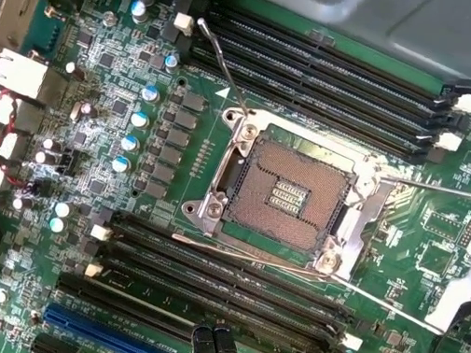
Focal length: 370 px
Input: distance from camera to the green motherboard near (419,243)? (in millimetres)
Output: 205mm
Input: Is the processor socket near (288,196)'s width bigger than 80mm?
Output: no
Input: Find the distance between the processor socket near (288,196) and the camera. (in millimetres)
Output: 205mm
Input: Give me the direct distance from the processor socket near (288,196) to the green motherboard near (419,243). (in millimetres)
Output: 79mm
